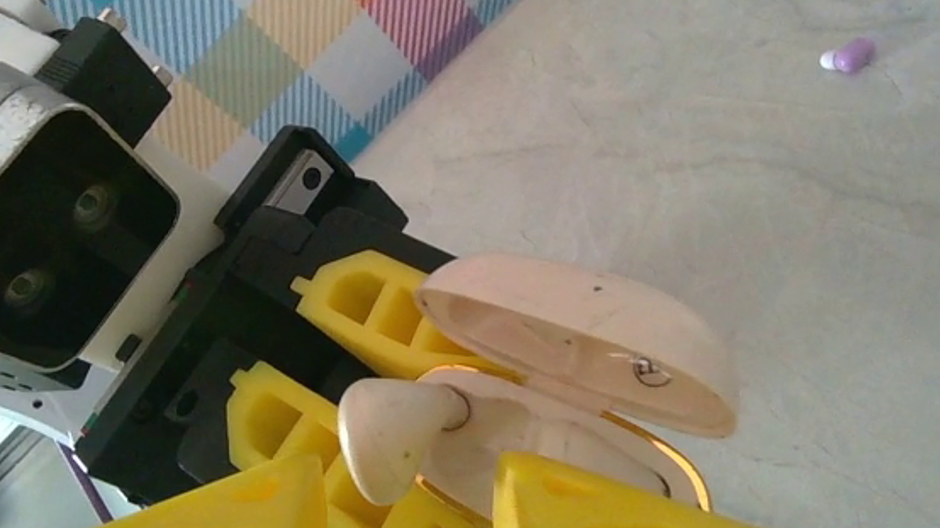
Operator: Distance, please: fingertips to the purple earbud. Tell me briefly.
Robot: Estimated at 43 centimetres.
